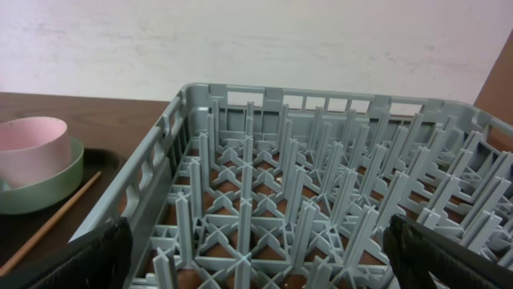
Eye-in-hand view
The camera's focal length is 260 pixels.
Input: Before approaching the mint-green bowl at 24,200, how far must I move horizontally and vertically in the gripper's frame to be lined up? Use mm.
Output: Move the gripper 249 mm to the left and 100 mm down.
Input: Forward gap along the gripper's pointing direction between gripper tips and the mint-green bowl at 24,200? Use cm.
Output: Roughly 15.4 cm.
